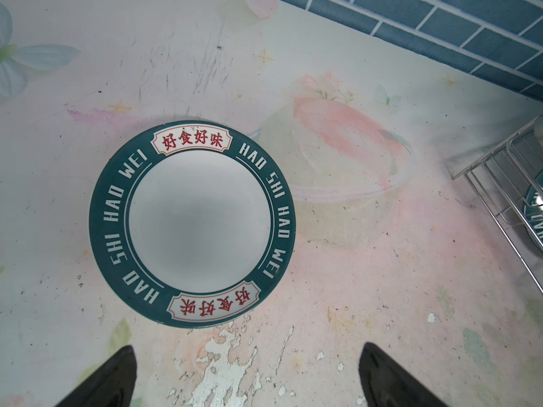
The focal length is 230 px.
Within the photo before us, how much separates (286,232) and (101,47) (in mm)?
290

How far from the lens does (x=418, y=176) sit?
1.134ft

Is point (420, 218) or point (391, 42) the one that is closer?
point (420, 218)

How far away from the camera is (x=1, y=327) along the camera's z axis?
0.15m

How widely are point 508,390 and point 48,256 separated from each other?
0.50m

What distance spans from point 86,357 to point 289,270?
0.634ft

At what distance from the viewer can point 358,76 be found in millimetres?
375

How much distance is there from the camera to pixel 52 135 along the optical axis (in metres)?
0.21

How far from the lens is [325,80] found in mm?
351

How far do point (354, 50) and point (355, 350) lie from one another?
39.6cm

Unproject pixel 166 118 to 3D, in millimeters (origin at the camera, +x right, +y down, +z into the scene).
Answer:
(-121, -89, 254)

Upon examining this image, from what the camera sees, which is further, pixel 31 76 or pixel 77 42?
pixel 77 42

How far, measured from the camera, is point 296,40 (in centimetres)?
35.8

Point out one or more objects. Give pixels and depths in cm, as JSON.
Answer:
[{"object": "lone plate", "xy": [192, 226], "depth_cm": 22.4}]

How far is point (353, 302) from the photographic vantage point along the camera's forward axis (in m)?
0.25

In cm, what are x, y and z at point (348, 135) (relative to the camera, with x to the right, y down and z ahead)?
(10.0, -8.3, 33.0)

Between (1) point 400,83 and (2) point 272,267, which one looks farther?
(1) point 400,83

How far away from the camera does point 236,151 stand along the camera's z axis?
24.2 cm
